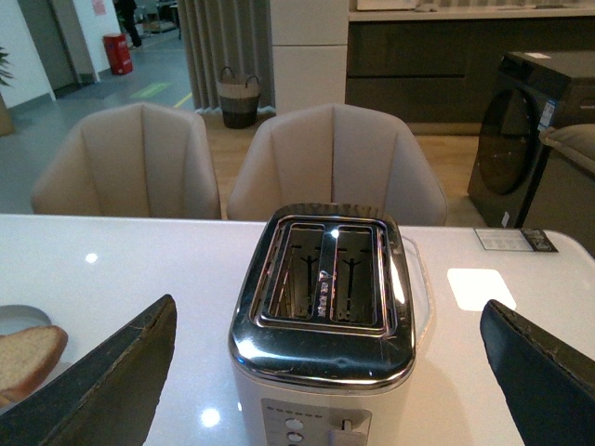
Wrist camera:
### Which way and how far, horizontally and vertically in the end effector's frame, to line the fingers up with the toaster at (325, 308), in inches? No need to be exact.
right 1, down 6

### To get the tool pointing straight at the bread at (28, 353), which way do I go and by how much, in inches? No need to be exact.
left 12, down 10

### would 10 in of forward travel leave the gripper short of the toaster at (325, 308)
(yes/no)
No

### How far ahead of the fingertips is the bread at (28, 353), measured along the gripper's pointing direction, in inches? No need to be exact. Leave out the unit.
8

